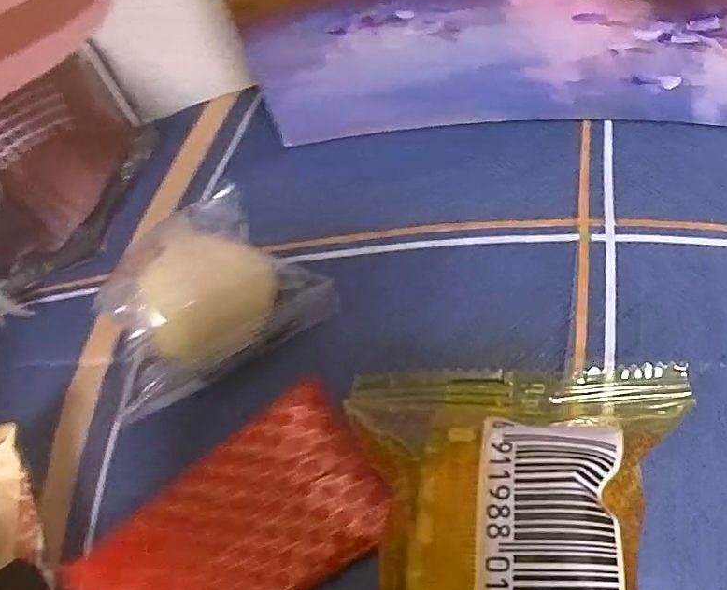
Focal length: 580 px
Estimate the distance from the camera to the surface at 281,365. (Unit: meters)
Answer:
0.217 meters
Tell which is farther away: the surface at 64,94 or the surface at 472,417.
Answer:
the surface at 64,94
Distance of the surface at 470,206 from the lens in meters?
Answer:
0.229 meters
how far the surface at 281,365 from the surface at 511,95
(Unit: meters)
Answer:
0.151 meters
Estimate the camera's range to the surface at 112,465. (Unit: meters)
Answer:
0.226 meters
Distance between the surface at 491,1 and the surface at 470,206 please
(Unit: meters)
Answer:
0.090 meters
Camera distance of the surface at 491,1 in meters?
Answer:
0.214 meters
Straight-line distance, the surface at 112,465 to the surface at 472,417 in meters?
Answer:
0.184 meters
